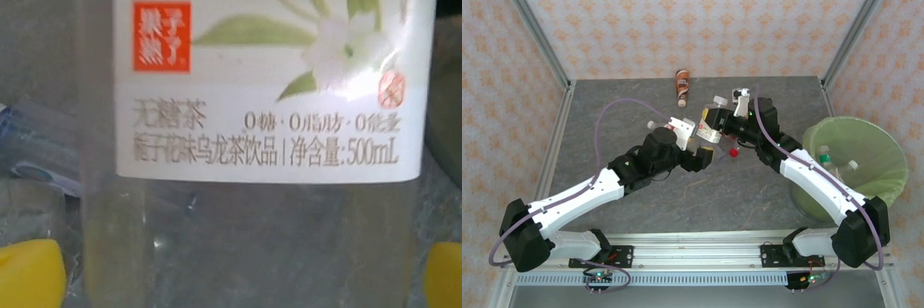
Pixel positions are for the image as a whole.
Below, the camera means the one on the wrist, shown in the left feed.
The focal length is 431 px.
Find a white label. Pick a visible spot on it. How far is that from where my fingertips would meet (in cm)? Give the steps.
Where the fingertips would meet: pixel (243, 261), depth ≈ 9.4 cm
White label: pixel (266, 58), depth ≈ 7.3 cm
Ahead = object depth - fingertip depth = 7.3 - 9.4 = -2.1 cm
Right of the fingertips ≈ 0.3 cm
Down from the fingertips ≈ -4.2 cm
Distance = sqrt(ahead^2 + right^2 + down^2) = sqrt((-2.1)^2 + 0.3^2 + (-4.2)^2) = 4.7 cm
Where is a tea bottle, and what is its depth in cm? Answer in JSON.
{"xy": [255, 114], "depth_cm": 7.3}
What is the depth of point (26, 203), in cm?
32.2
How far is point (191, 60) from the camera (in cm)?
7.3
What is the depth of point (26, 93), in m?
0.38
